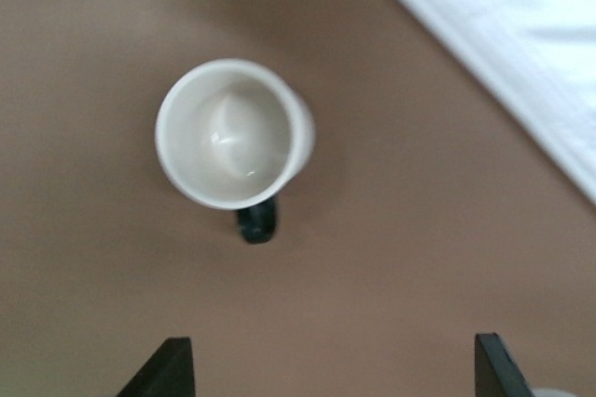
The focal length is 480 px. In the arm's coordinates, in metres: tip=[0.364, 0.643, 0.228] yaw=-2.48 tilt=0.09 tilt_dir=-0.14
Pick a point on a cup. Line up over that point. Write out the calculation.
Cup: pixel (234, 129)
Where the gripper would land: (368, 227)
Error right in the picture ~ -0.103 m
Error up in the picture ~ 0.080 m
Picture right, in the arm's axes = (cos(yaw), sin(yaw)) = (cos(-2.48), sin(-2.48)) = (-0.789, -0.614)
Picture up, in the arm's axes = (-sin(yaw), cos(yaw)) = (0.614, -0.789)
Move = error right * picture right + error up * picture up = -0.103 * (-0.789, -0.614) + 0.080 * (0.614, -0.789) = (0.130, 0.000) m
New position = tip + move = (0.364, 0.643) + (0.130, 0.000) = (0.494, 0.643) m
Length of the move = sqrt(0.130**2 + 0.000**2) = 0.130 m
Lined up before the move (within 0.02 m)? 0.130 >= 0.02, so no
